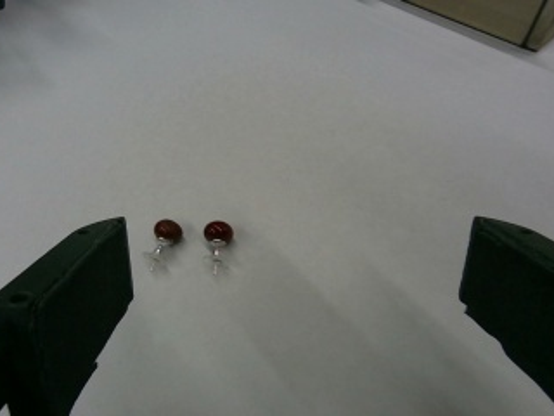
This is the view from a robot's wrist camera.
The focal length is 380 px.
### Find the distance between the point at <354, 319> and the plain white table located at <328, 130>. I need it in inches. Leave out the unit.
3.5

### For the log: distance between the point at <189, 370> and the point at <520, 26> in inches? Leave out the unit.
8.4

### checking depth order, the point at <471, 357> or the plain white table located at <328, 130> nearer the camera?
point at <471, 357>

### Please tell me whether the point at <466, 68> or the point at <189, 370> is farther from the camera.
point at <466, 68>

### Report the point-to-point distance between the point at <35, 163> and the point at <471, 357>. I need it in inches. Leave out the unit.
8.1

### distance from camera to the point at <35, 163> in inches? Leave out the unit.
7.3

